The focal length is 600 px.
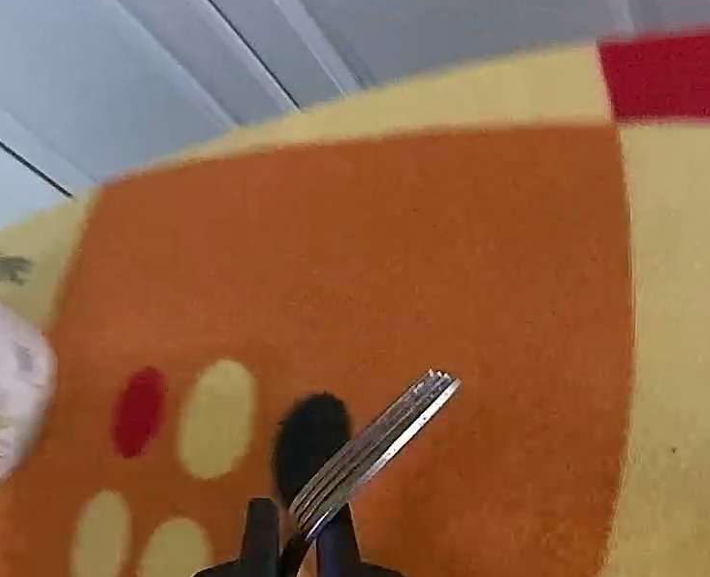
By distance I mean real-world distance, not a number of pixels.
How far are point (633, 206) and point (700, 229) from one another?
0.022 meters

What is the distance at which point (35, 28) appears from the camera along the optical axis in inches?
21.82

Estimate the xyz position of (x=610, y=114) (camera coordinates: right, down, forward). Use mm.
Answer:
(86, -60, 183)

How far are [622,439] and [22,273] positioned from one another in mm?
322

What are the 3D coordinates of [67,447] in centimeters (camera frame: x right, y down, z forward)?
(-12.1, 6.5, 22.4)

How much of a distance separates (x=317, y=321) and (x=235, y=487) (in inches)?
2.36

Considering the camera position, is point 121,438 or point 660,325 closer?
point 660,325

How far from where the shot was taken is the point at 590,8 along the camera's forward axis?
451 mm

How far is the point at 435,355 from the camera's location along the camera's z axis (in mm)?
170

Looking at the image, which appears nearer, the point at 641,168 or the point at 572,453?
the point at 572,453

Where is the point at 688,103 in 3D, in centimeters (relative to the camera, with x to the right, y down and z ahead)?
(11.1, -6.4, 17.1)

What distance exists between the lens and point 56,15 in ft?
1.755

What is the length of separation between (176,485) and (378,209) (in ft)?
0.388

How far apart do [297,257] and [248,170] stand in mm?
62

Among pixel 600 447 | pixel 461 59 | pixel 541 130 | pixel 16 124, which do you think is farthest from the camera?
pixel 16 124

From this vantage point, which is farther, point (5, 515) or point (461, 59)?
point (461, 59)

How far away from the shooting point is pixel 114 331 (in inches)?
9.62

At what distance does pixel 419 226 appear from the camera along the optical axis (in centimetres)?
19.7

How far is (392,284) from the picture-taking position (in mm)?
190

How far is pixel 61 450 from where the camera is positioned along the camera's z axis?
0.738 ft

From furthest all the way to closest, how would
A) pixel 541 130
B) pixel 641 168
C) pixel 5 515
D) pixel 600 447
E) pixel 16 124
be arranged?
pixel 16 124 > pixel 5 515 > pixel 541 130 > pixel 641 168 > pixel 600 447

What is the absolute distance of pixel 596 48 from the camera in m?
0.200

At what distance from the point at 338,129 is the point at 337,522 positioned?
0.168 metres
